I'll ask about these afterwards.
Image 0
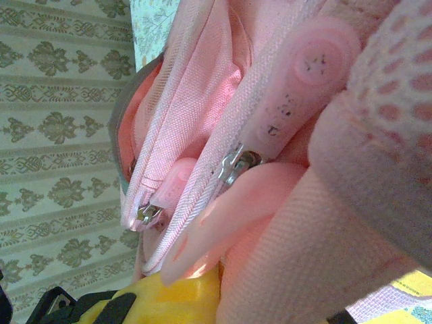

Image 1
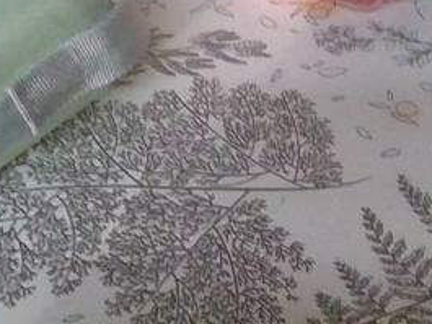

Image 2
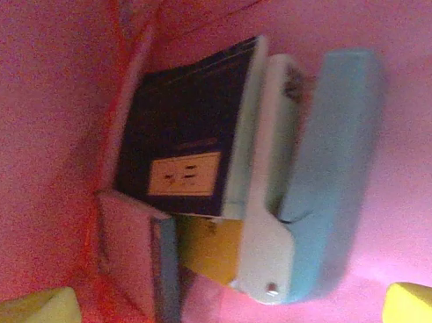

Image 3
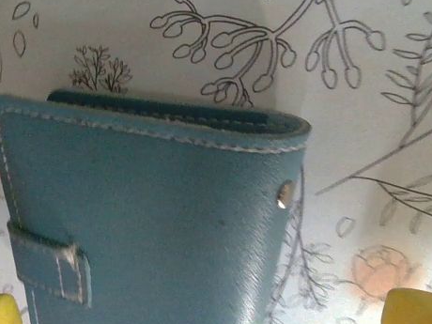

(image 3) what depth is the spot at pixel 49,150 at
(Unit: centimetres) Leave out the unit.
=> 8.8
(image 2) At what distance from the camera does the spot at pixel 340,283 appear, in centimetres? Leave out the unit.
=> 22.8
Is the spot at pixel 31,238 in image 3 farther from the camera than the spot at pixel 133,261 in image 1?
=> No
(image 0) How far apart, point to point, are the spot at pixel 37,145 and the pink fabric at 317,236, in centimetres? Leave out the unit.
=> 62.5
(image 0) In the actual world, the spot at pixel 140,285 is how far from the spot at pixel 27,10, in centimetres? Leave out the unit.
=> 65.5
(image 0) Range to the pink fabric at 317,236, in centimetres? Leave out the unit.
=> 5.1
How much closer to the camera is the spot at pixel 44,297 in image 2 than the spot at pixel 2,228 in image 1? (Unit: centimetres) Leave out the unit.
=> 12.3
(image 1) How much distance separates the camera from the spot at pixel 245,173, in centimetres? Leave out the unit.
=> 21.2
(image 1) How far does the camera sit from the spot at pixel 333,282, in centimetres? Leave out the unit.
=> 18.4
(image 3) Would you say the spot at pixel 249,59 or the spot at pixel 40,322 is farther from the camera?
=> spot at pixel 40,322
